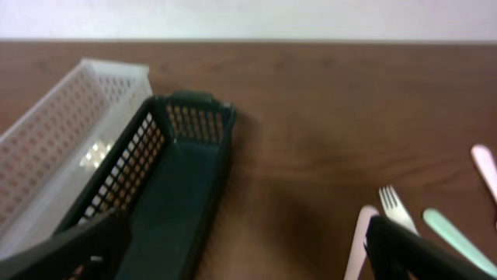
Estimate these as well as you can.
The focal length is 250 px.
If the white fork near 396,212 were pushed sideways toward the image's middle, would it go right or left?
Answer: left
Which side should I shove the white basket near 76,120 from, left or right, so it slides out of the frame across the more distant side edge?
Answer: left
